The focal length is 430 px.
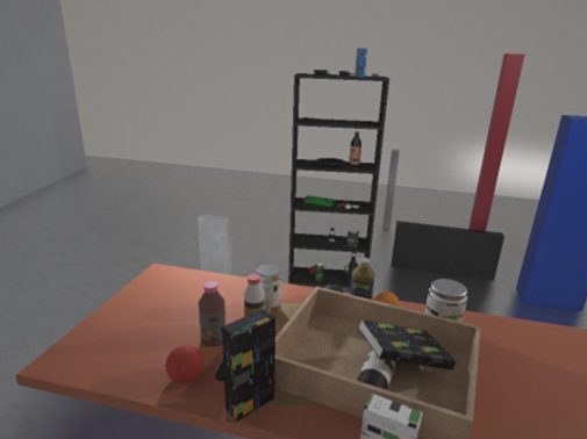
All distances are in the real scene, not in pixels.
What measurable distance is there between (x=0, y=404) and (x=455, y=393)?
6.530 ft

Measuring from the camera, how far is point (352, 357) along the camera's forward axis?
0.97m

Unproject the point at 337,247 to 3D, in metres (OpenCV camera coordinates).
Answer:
(0.297, 0.195, 2.877)

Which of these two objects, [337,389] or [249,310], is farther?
[249,310]

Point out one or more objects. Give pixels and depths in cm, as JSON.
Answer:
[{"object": "book", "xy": [406, 345], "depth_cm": 88.6}, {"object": "box", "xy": [391, 426], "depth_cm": 71.9}, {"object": "bottle", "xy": [212, 315], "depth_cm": 96.3}]

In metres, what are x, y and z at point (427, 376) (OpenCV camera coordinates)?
(0.287, 0.339, 0.913)

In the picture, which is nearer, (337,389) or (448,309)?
(337,389)

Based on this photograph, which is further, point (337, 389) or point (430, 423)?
point (337, 389)

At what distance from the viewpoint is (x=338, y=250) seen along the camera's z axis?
9.384 ft

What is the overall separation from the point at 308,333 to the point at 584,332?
27.79 inches

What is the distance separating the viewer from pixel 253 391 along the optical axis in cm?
79.8

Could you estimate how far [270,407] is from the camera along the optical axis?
82.8cm

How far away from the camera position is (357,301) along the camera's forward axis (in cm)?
106.9

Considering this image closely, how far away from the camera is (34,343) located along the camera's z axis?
2.31 meters

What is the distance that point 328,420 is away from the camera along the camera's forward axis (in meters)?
0.80

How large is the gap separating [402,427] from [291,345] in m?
0.34

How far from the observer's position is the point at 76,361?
3.069 feet

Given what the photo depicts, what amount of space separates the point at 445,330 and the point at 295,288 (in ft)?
1.43
